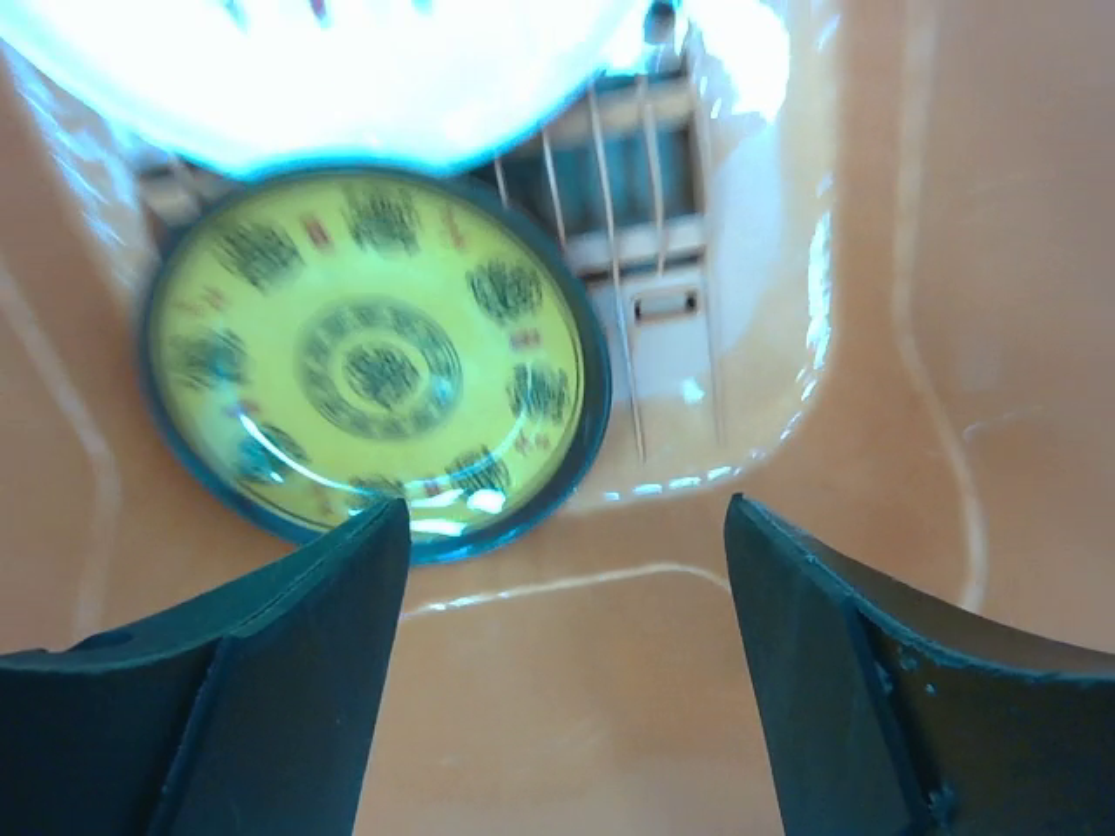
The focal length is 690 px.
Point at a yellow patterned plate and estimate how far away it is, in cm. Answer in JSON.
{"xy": [366, 331], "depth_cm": 22.7}
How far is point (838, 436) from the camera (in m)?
0.253
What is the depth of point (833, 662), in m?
0.089
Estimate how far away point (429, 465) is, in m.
0.255
